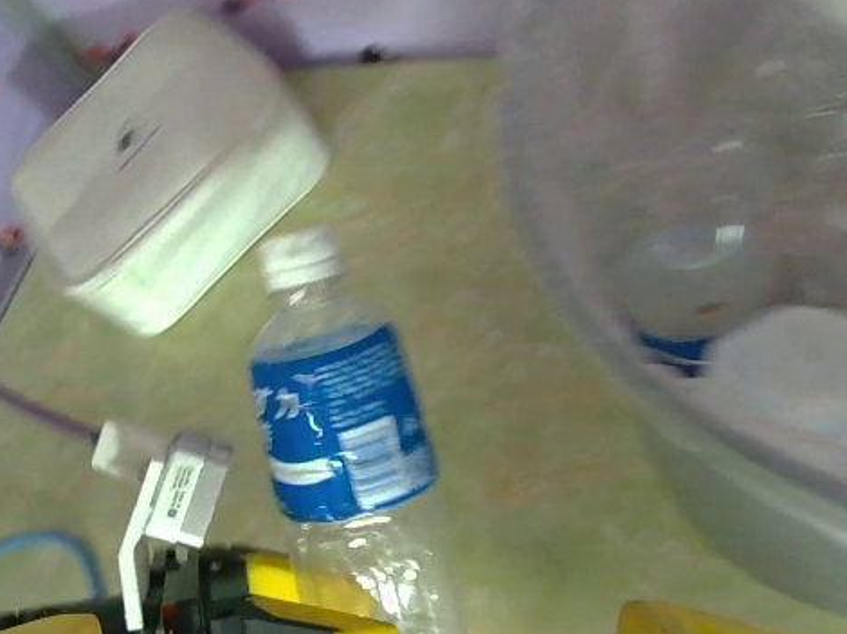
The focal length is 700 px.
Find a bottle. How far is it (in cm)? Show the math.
Position in the image: (350, 454)
Endpoints: (276, 496), (433, 458)
Apparent size = √((433 - 276)² + (496 - 458)²) = 162 px
Real size ≈ 6.6 cm
Depth = focal length · real size / apparent size = 700 · 6.6 / 162 = 28.5 cm
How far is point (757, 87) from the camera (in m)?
0.253
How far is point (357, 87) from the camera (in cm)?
65.6
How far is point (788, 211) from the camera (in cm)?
27.5
